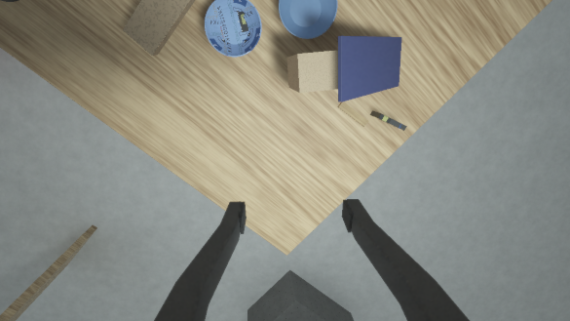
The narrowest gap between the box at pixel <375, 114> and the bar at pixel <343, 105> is 1.1 cm.
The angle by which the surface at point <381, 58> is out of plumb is 49°.
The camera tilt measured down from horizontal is 70°.
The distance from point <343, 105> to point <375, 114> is 6.0 cm.
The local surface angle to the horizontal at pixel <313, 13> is 0°.
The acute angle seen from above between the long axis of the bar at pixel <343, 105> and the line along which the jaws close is 37°.
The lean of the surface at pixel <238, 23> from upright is 90°.
